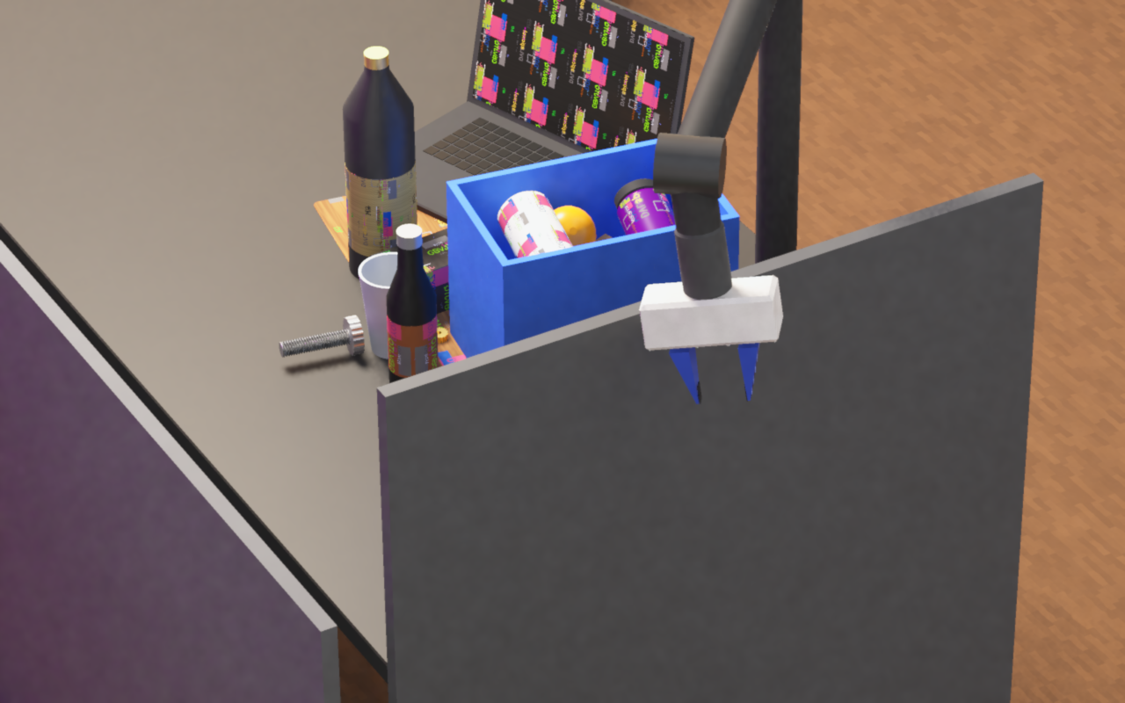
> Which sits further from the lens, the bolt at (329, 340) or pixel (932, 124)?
Pixel (932, 124)
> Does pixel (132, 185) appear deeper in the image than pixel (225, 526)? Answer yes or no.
Yes
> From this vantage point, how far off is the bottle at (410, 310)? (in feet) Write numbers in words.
Seventeen feet
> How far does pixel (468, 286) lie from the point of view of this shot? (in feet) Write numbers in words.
Seventeen feet
